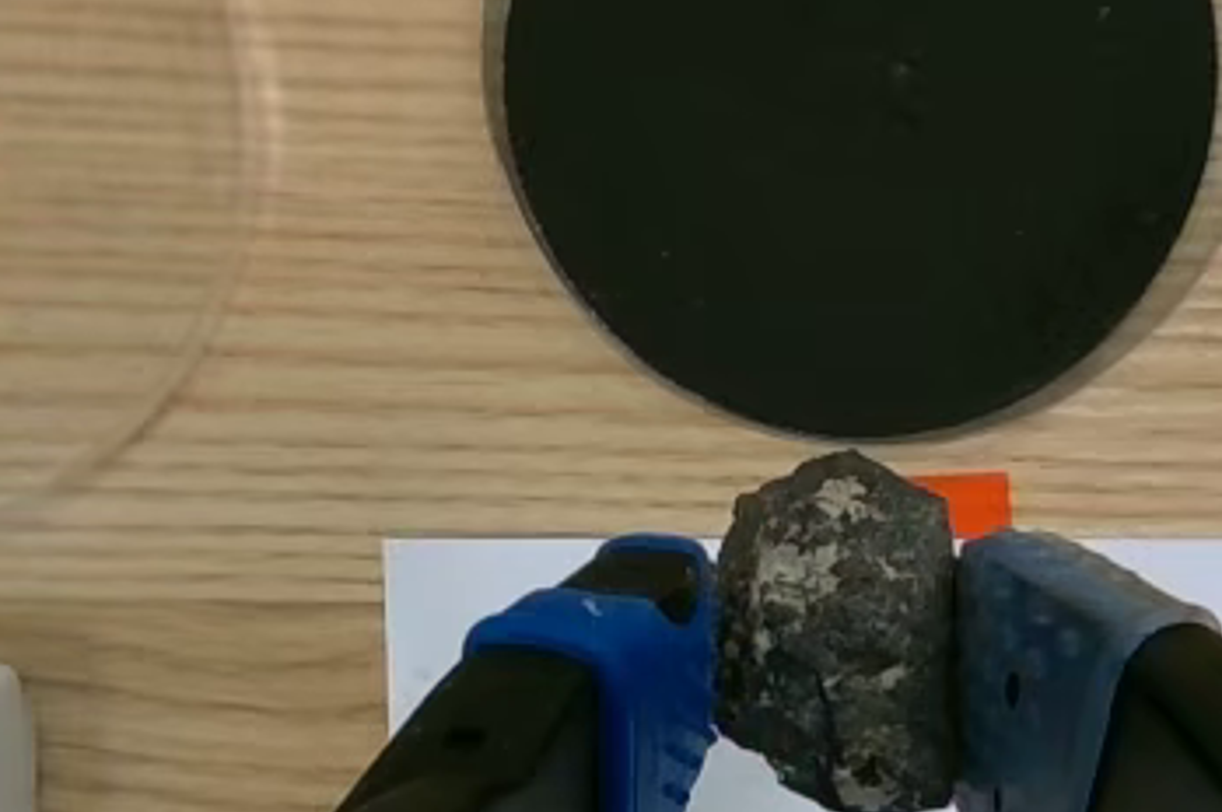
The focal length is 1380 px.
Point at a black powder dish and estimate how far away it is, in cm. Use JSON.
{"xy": [866, 75], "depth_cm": 16.2}
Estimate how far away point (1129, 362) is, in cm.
16.9
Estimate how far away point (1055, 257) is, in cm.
16.5
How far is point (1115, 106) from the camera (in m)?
0.163
